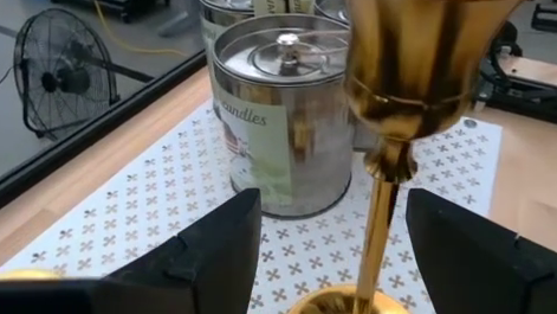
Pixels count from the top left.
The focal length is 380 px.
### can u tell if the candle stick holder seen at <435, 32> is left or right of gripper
right

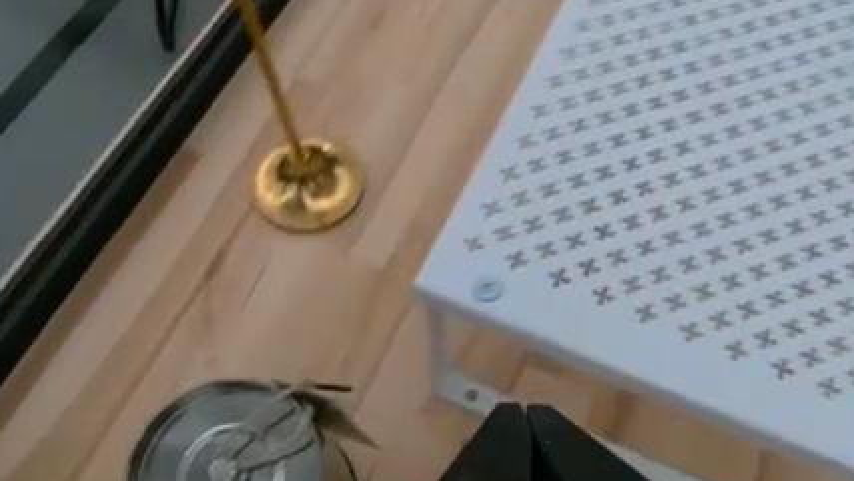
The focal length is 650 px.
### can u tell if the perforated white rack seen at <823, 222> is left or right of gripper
right

